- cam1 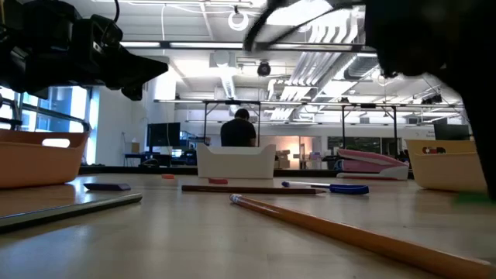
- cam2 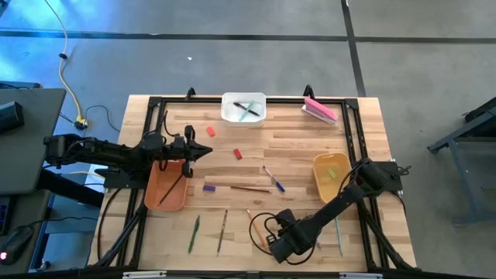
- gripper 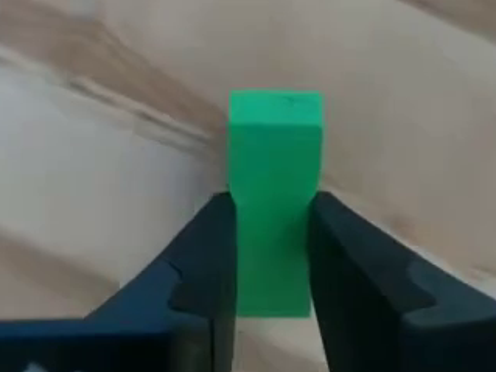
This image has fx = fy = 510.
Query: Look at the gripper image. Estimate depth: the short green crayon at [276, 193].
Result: 0.101 metres
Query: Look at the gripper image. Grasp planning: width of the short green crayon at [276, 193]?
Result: 0.015 metres
